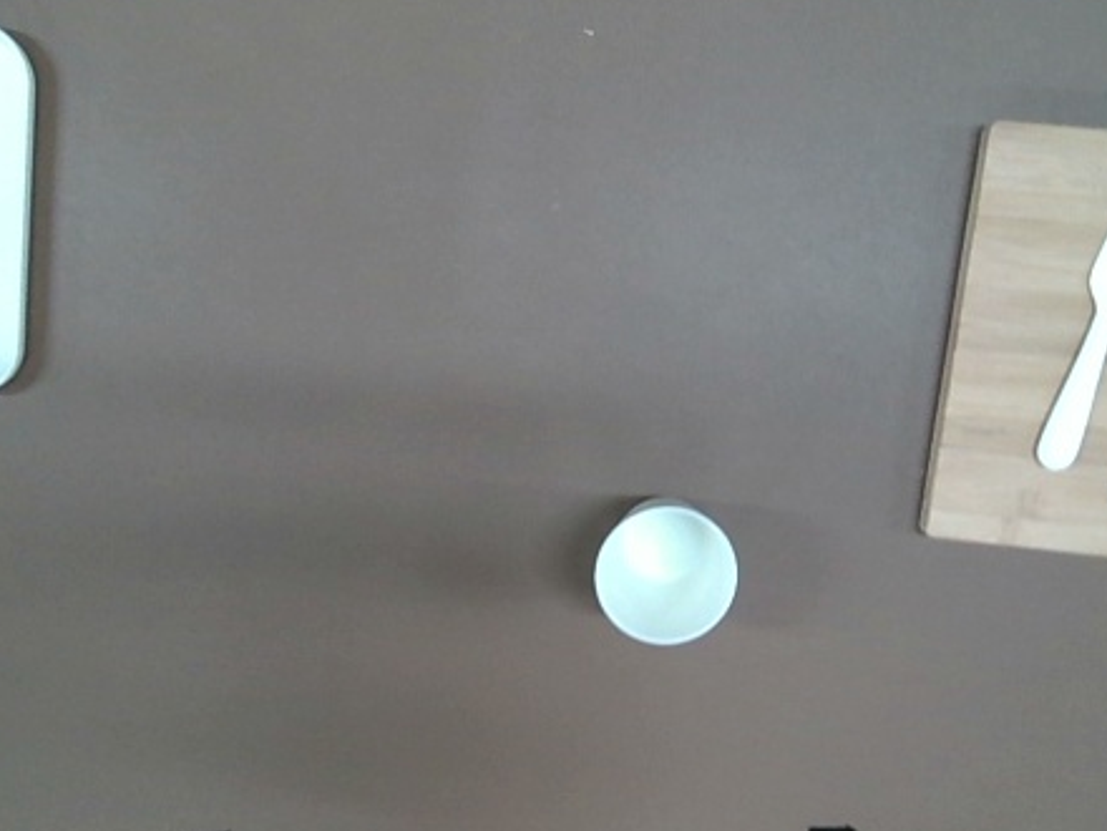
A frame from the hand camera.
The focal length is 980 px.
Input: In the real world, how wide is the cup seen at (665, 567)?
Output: Roughly 8.3 cm.
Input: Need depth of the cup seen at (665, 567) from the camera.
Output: That's 59.0 cm.
